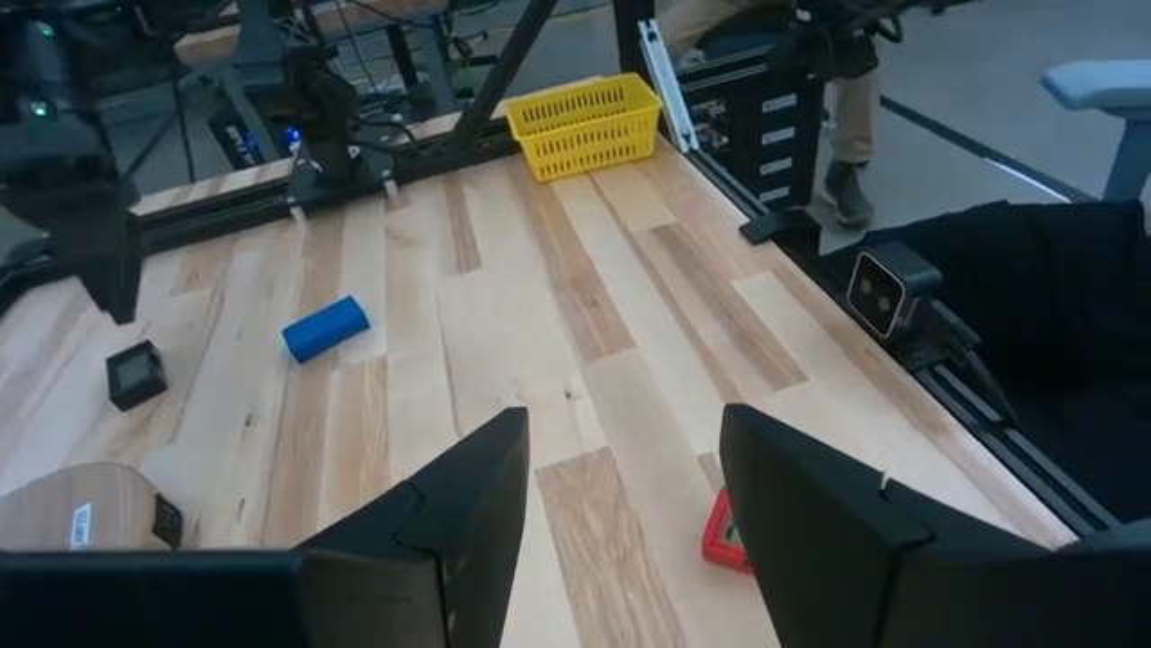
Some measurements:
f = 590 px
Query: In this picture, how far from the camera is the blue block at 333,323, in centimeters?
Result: ~46.4 centimeters.
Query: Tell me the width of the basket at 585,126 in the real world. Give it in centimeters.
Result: ~14.6 centimeters.
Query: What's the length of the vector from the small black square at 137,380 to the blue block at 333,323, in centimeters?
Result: ~15.7 centimeters.
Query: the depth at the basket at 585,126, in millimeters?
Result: ~588 millimeters.
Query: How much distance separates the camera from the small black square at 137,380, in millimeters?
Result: ~451 millimeters.
